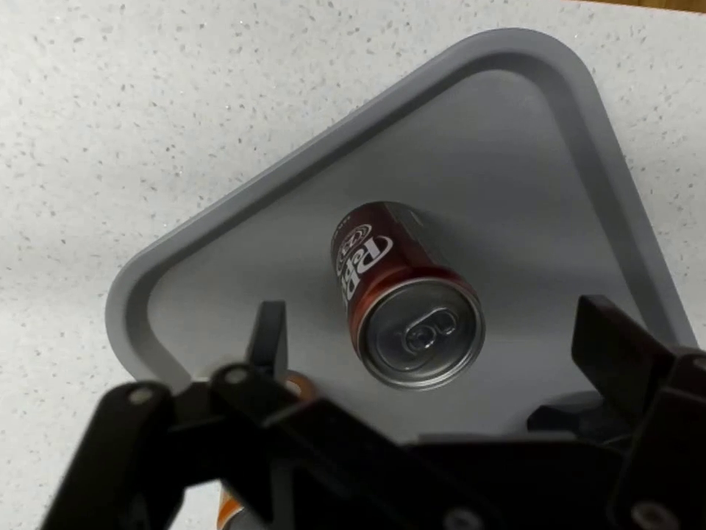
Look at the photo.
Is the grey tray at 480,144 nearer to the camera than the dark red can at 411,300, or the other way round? The dark red can sits closer.
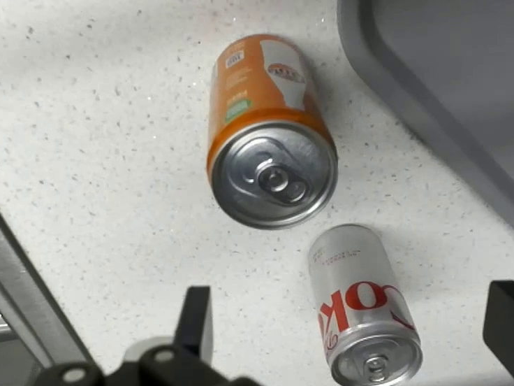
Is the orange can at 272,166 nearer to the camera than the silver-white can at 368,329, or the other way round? The orange can sits closer.
